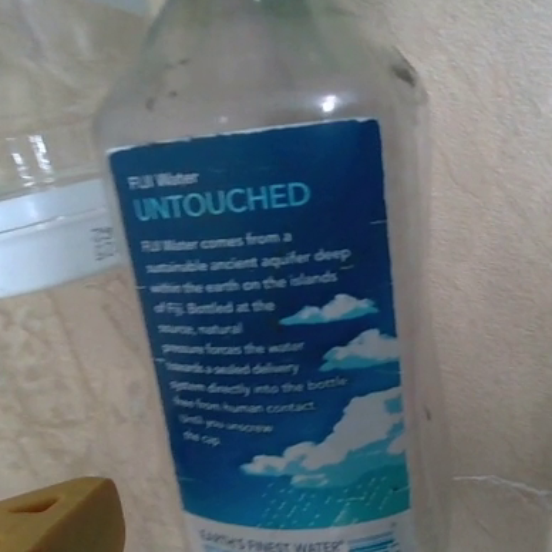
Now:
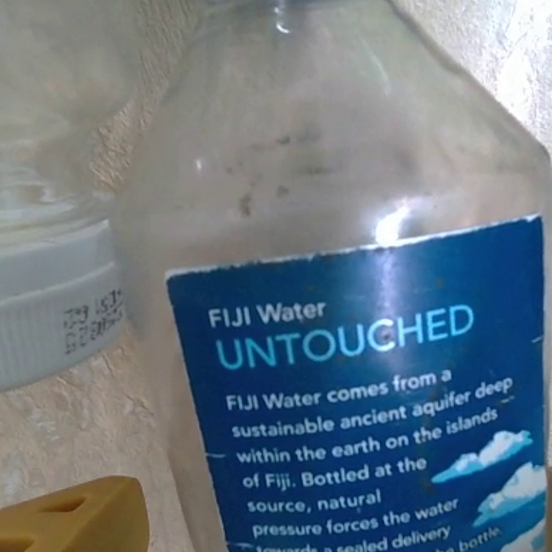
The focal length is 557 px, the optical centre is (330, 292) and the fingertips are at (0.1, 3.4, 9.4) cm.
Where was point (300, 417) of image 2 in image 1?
[185, 259]
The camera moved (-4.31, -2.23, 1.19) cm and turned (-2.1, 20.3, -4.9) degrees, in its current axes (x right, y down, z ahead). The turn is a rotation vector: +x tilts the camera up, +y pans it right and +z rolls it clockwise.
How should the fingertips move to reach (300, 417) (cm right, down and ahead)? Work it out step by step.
In image 1: (185, 259)
Lens distortion: small
Without the rotation = (185, 259) rotated by (2.1, -20.3, 4.9) degrees = (-54, 206)
Parallax in x = -54 − 300 = -354 px
Pixels from centre = -54 − 330 = -384 px
Depth = (focal length × move right − pixels from centre × move ahead) / parallax = (557 × (-4.31) − (-384) × 1.19) / (-354) = (-2400.67 − (-456.96)) / (-354) = -1943.71 / (-354) = 5.5 cm
Right of the camera = (x − centre x) × depth / focal length = (300 − 330) × 5.5 / 557 = -0.3 cm
Down from the camera = (y − centre y) × depth / focal length = (417 − 292) × 5.5 / 557 = 1.2 cm
From the fingertips = (right, down, depth) − fingertips = (-0.3, 1.2, 5.5) − (0.1, 3.4, 9.4) = (-0.4, -2.2, -3.9) cm
Between the fingers? no
